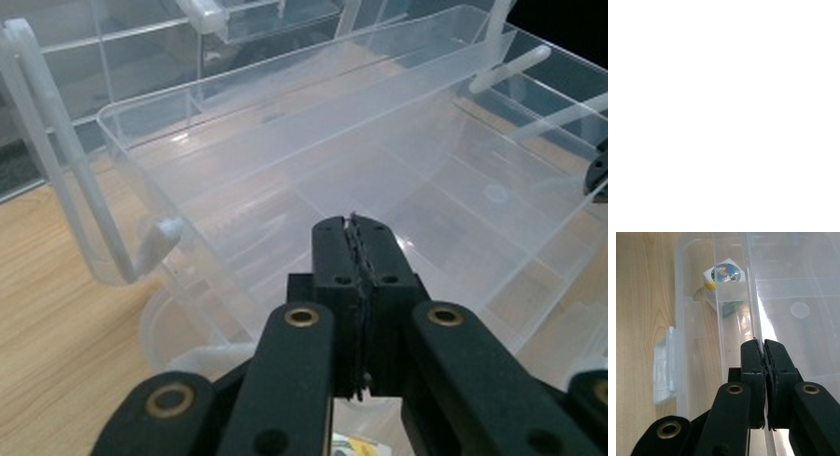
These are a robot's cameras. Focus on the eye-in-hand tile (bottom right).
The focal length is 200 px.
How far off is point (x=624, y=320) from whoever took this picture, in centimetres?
30.7 cm
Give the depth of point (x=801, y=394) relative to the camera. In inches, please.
2.7 in
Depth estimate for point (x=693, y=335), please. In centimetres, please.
29.9 cm
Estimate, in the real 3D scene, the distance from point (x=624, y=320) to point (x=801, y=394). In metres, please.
0.301 m
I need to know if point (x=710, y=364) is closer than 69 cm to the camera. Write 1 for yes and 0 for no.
1
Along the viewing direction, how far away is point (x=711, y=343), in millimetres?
295 mm
